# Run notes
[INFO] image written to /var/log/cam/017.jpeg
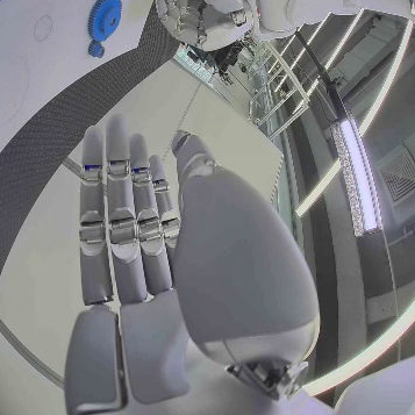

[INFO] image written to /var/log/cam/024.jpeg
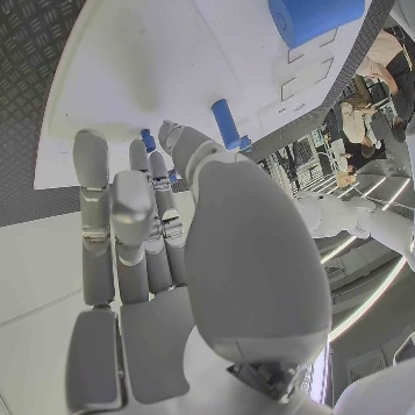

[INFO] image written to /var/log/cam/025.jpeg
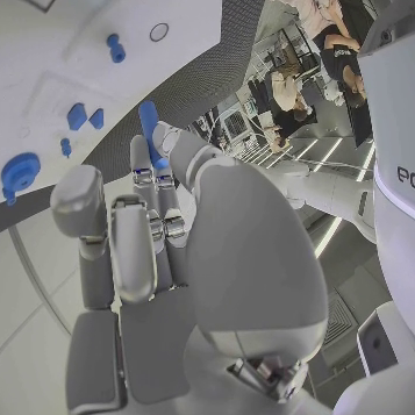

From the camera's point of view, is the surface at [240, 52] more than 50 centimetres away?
No
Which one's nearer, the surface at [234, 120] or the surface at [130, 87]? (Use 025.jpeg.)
The surface at [130, 87]
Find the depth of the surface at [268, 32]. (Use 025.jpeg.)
132.5 centimetres
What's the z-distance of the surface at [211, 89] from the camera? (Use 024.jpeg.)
12.6 centimetres
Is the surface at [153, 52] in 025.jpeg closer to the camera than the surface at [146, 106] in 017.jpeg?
Yes
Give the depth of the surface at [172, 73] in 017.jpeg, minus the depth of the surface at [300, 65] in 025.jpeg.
-53.4 centimetres
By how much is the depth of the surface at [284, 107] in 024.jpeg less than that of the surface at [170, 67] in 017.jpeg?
71.9 centimetres
